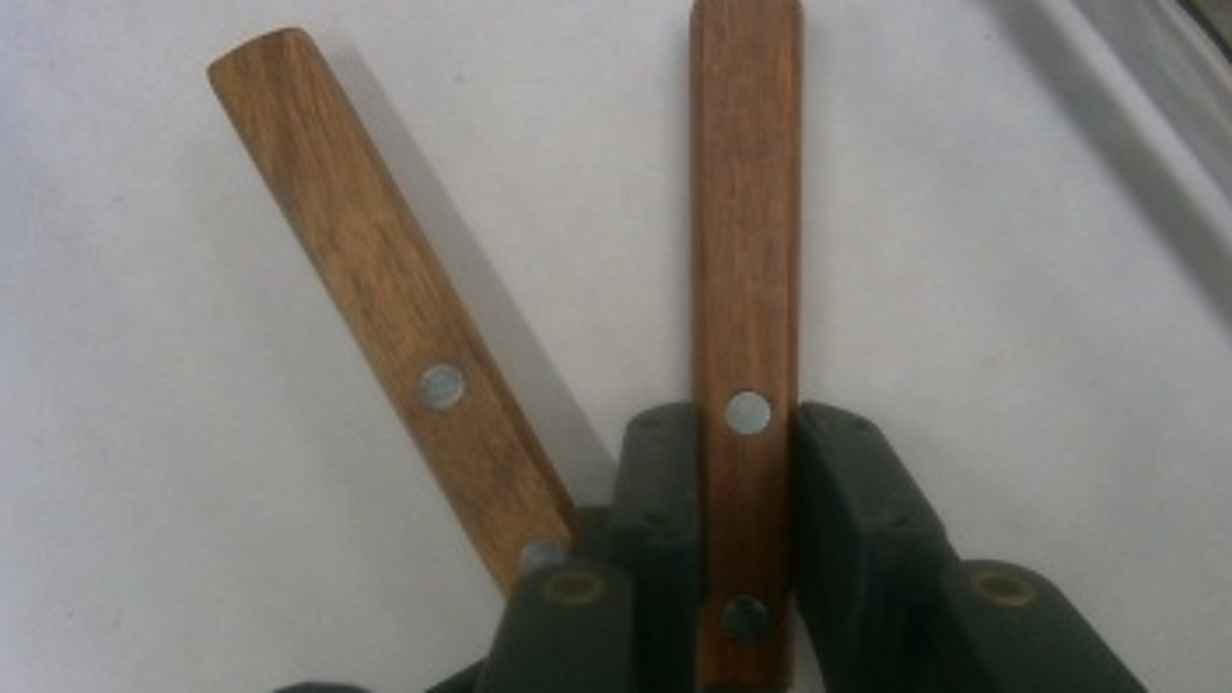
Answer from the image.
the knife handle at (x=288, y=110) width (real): 15 mm
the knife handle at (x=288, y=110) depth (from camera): 106 mm
